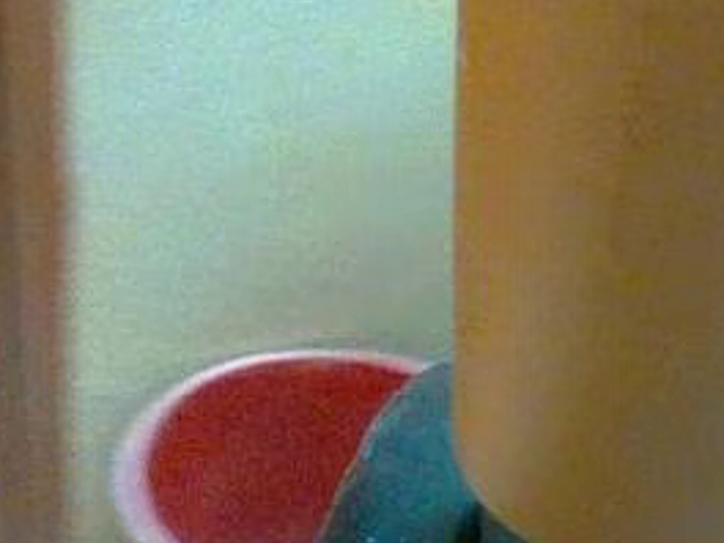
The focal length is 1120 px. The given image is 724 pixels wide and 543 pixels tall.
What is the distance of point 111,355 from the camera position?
832 millimetres

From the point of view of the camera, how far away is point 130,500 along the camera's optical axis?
0.74m

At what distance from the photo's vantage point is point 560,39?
0.04 meters

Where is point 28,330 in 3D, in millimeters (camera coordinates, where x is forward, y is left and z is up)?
(789, 222, -41)

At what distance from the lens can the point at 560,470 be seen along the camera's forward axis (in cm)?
5.4

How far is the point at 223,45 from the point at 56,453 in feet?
1.10

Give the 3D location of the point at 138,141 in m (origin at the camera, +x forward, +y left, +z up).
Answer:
(0.743, 0.139, 0.081)

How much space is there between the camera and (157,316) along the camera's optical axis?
82.9 centimetres

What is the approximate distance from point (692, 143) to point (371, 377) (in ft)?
2.75

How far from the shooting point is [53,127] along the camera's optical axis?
70.6cm

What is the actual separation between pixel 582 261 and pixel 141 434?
73.6cm

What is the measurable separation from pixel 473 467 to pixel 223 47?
0.69 metres

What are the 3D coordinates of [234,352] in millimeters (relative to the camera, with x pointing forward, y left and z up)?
(872, 95, -63)

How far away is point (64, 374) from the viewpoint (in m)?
0.82

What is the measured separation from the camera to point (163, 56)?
0.71 meters

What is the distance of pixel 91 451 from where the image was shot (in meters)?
0.87
